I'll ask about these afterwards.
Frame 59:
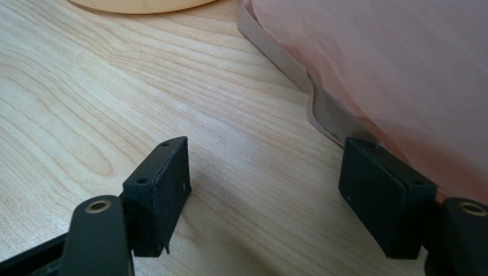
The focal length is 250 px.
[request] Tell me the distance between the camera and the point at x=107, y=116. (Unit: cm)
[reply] ~12.6 centimetres
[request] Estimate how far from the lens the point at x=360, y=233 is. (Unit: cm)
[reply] ~9.9 centimetres
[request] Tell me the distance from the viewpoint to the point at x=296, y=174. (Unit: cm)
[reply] ~11.1 centimetres
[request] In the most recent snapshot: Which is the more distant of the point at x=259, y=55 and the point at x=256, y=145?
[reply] the point at x=259, y=55
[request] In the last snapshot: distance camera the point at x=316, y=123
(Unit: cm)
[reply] ~12.4 centimetres
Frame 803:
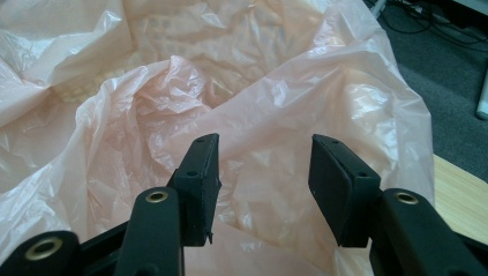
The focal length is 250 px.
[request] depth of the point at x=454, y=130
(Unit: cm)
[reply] ~123.4 centimetres
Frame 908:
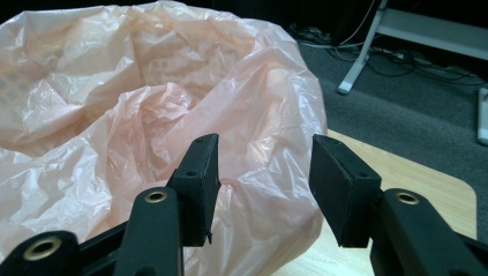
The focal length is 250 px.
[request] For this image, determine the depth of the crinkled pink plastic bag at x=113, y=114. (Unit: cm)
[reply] ~21.6 centimetres
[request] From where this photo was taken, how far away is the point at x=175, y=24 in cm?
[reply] ~26.7 centimetres
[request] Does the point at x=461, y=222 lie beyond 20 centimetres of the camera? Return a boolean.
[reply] true
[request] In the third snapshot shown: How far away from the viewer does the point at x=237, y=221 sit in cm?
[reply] ~11.9 centimetres
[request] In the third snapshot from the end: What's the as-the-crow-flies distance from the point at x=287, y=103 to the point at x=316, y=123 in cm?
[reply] ~1.8 centimetres
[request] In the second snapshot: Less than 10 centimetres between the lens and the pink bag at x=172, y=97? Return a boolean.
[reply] false
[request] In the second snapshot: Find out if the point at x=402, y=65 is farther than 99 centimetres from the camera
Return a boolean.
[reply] true
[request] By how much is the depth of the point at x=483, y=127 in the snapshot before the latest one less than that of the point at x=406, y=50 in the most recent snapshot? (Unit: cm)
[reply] 54.0 centimetres
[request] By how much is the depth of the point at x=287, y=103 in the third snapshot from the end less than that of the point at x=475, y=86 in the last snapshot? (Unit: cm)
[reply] 146.9 centimetres
